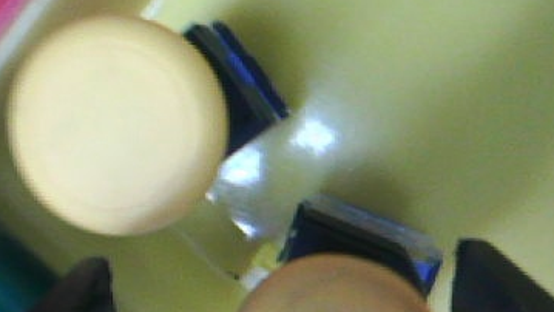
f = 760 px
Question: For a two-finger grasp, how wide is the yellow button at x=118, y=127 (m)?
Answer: The yellow button at x=118, y=127: about 0.039 meters.

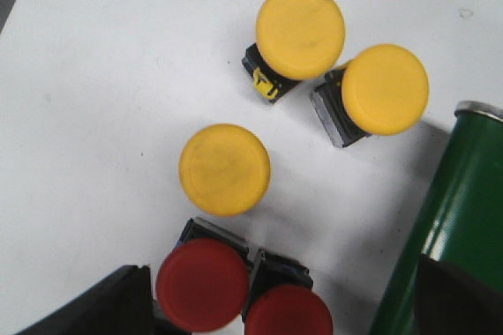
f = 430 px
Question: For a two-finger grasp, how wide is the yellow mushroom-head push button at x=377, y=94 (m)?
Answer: The yellow mushroom-head push button at x=377, y=94: about 0.036 meters.

